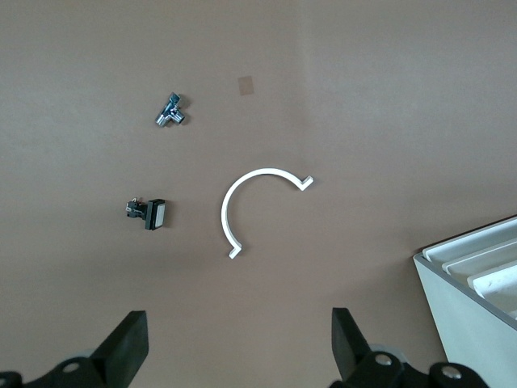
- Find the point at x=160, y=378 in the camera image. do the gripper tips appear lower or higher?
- Higher.
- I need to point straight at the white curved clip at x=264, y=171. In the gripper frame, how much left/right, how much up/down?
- 0.016 meters right, 0.073 meters up.
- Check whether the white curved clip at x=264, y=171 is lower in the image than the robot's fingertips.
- No.
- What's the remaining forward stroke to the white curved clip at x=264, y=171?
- 0.384 meters.
